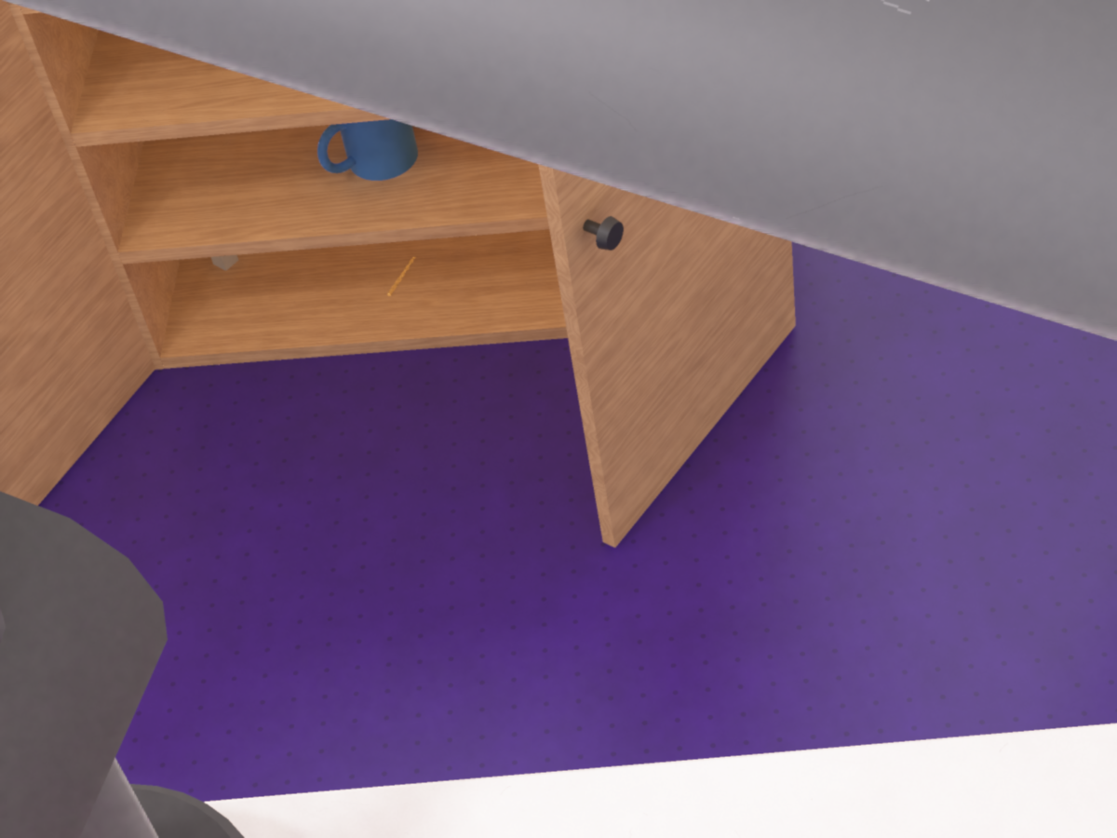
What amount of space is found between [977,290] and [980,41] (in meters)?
0.043

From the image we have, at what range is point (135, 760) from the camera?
1.770 metres

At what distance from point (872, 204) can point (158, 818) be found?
469 millimetres

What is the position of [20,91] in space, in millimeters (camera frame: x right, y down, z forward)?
(-487, -296, 1785)

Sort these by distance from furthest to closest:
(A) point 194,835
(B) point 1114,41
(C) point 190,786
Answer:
1. (C) point 190,786
2. (A) point 194,835
3. (B) point 1114,41

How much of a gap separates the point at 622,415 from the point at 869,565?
27.2 centimetres

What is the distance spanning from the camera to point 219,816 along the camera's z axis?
65.9 centimetres

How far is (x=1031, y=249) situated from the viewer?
0.824ft

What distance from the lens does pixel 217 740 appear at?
1.773 m

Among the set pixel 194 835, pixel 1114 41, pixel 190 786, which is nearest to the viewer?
pixel 1114 41

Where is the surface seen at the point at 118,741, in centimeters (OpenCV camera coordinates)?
(-12.2, 9.0, 54.7)

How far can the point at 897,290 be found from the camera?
6.688 feet

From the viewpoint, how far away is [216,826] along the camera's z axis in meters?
0.653

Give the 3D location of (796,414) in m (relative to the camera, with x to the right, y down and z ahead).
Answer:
(0.234, -0.004, 1.944)

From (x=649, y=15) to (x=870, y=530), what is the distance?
162.8 centimetres

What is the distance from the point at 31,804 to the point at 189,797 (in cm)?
16.7

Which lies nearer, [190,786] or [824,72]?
[824,72]

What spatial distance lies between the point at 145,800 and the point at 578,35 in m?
0.474

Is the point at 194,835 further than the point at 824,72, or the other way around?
the point at 194,835

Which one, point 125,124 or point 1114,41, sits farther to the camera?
point 125,124

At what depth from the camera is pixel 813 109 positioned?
9.64 inches

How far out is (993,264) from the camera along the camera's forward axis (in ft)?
0.842

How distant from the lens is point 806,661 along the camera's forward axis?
1.752m
